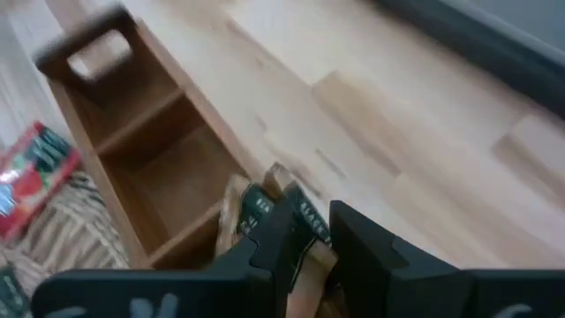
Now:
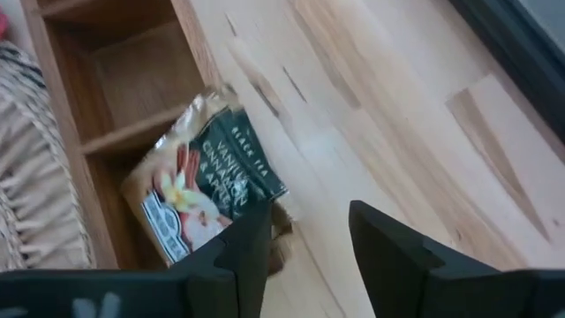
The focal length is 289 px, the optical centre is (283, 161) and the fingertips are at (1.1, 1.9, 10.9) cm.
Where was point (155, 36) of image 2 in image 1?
[189, 142]
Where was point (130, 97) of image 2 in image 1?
[176, 202]
